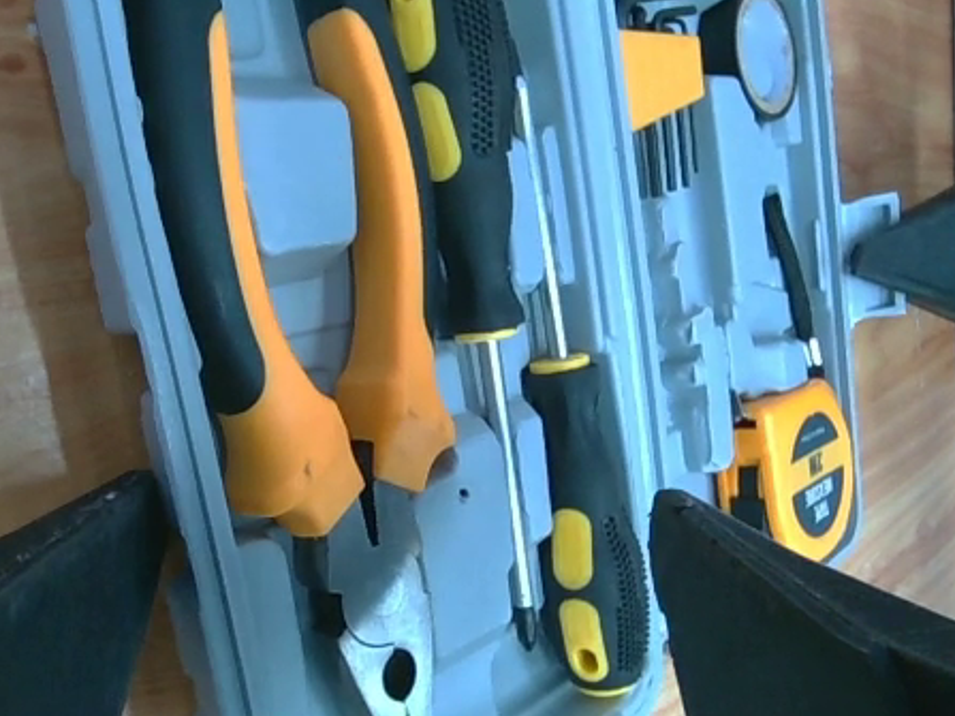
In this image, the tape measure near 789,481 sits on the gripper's right.
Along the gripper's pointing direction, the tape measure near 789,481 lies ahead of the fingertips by 6.4 centimeters.
